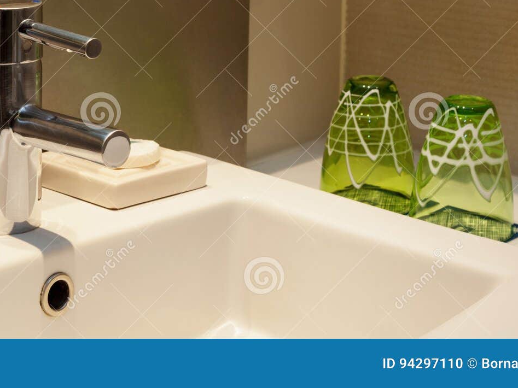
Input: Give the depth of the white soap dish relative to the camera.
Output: 112 centimeters
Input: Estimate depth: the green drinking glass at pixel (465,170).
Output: 115 centimeters
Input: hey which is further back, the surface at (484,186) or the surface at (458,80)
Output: The surface at (458,80)
